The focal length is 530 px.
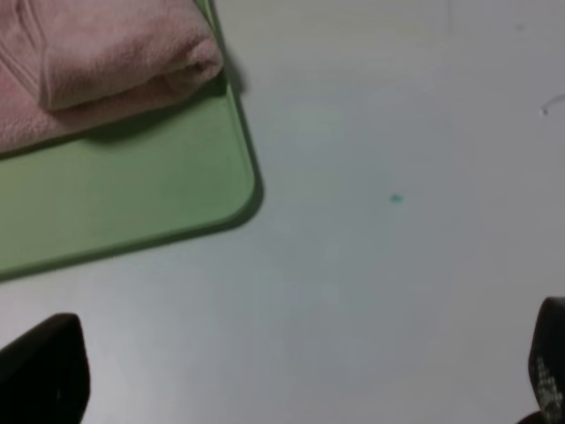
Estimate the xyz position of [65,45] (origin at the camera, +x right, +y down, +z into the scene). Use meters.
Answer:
(-0.154, -0.118, 0.376)

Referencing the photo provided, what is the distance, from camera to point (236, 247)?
366 millimetres

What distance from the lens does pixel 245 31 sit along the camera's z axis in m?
0.451

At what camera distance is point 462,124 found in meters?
0.406

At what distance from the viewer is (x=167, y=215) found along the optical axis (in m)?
0.374

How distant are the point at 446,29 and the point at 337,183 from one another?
174 millimetres

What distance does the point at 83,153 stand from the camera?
0.399m

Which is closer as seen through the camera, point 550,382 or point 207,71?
point 550,382

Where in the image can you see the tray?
[133,193]

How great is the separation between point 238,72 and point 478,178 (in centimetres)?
20.2

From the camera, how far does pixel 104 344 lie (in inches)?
4.08

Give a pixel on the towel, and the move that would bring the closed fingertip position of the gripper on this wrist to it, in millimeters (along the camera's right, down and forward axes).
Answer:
(98, 61), offset (-130, -134, 239)

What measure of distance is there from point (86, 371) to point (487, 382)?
81 millimetres

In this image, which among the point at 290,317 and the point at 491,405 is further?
the point at 290,317

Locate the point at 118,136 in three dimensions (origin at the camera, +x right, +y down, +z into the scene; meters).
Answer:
(-0.127, -0.060, 0.405)

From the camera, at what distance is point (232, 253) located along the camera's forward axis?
1.193 feet

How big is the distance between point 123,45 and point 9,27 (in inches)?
4.77

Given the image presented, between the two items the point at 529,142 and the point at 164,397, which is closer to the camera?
the point at 164,397

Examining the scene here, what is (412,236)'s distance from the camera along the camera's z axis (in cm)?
36.7
